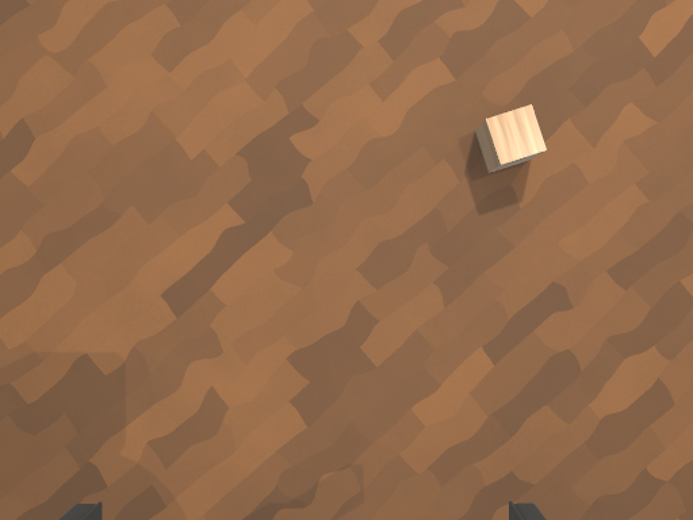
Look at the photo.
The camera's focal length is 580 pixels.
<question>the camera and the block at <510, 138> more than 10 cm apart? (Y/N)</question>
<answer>Y</answer>
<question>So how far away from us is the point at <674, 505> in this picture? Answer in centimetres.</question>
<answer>21.6 cm or so.</answer>
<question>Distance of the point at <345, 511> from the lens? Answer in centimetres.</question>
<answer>I'd estimate 21.6 cm.</answer>
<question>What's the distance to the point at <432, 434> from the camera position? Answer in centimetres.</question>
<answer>Somewhere near 21.7 cm.</answer>
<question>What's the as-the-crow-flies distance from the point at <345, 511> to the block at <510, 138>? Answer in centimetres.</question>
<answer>It comes to 14.8 cm.</answer>
